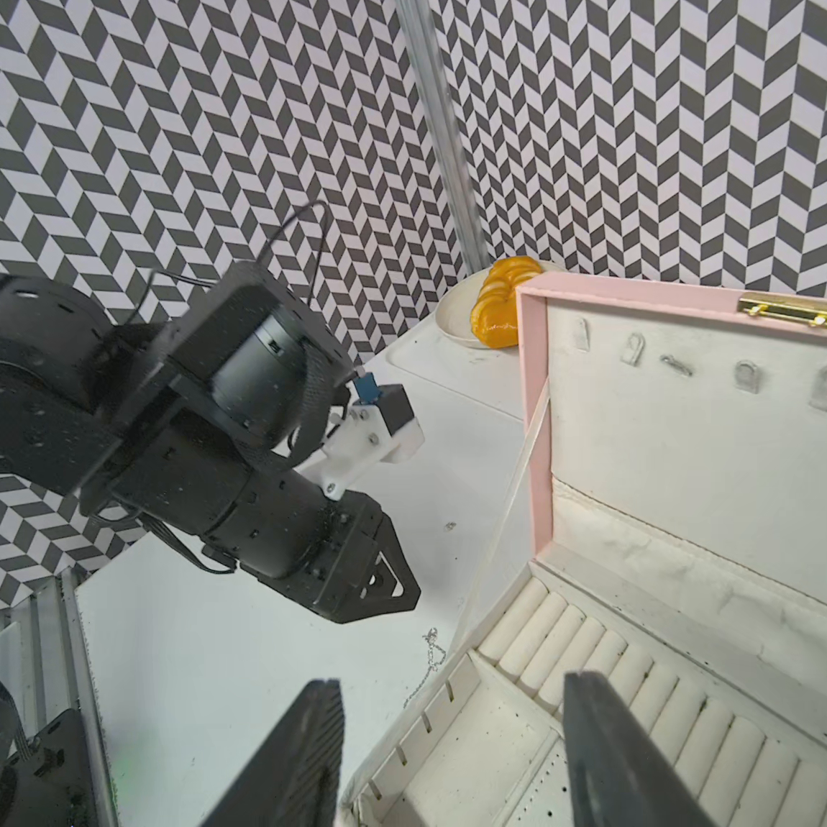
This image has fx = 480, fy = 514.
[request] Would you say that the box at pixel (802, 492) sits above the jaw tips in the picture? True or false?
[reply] True
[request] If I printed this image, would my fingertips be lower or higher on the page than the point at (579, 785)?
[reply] Higher
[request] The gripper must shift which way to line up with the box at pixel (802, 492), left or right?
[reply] Right
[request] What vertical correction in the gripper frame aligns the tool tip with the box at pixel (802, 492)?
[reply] 2.8 cm down
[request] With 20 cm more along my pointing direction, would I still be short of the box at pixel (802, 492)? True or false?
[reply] False
